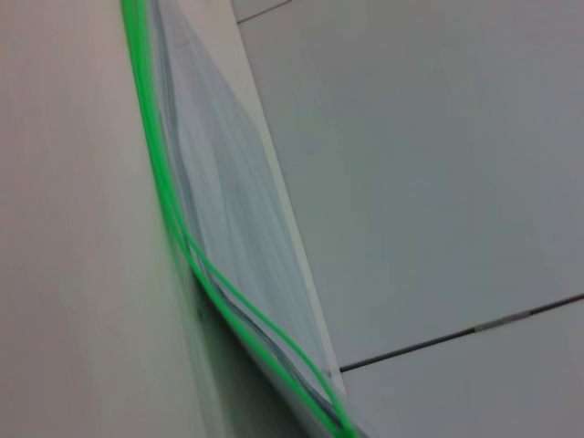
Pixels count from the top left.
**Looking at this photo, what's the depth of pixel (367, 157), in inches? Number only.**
21.4

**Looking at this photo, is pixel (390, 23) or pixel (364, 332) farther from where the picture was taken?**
pixel (390, 23)

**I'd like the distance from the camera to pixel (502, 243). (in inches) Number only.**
19.1

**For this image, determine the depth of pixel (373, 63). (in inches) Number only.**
22.6

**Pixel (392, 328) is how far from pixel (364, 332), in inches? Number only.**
1.0

